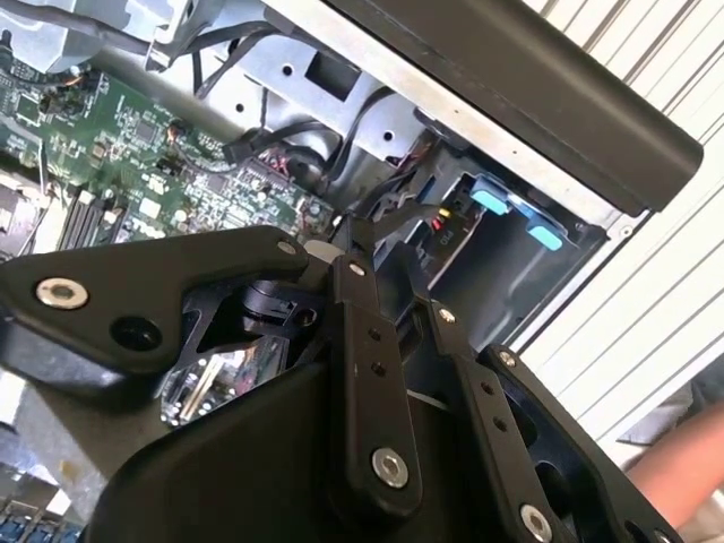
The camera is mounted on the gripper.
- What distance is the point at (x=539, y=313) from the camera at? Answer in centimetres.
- 21.1 cm
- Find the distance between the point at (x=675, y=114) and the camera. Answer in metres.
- 0.326 m
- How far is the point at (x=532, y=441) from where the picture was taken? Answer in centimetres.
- 10.1 cm
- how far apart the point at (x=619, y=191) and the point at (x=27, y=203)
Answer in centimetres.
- 38.9 cm
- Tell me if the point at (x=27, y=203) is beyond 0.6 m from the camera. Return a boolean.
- false
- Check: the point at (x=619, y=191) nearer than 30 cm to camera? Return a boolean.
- true
